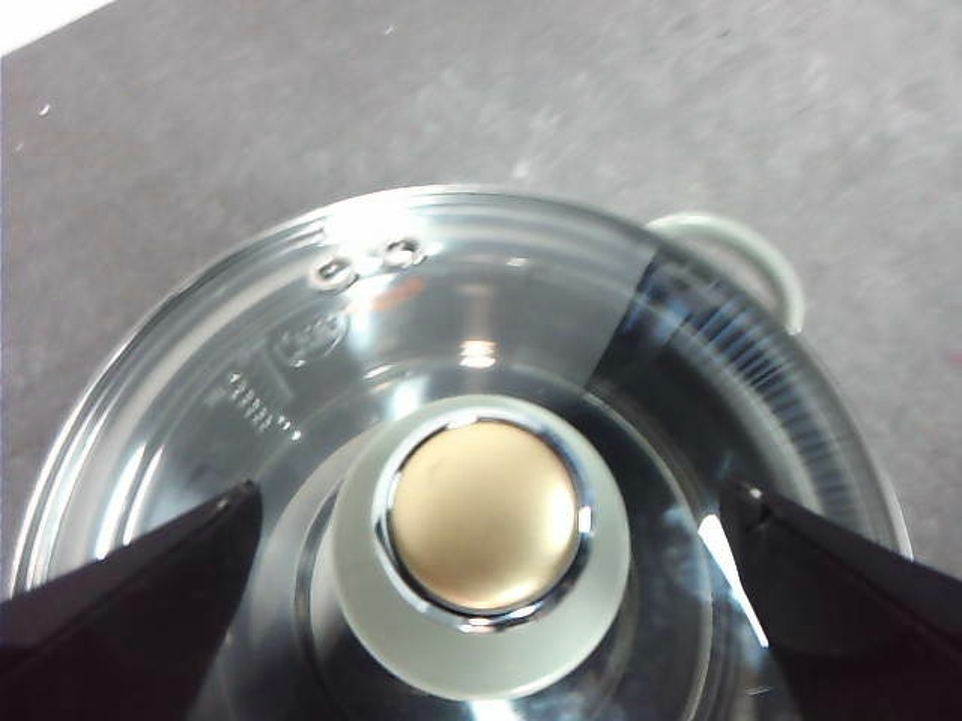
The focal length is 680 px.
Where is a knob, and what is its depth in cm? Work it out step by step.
Position in the image: (481, 518)
Opposite edges: (484, 421), (484, 609)
Span in the image = 609 − 421 = 188 px
Real span ≈ 3.8 cm
Distance = focal length × real span ÷ span in the image = 680 × 3.8 ÷ 188 = 13.7 cm
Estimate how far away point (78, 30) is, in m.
0.449
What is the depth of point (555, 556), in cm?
13.6
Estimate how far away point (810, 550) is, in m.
0.102
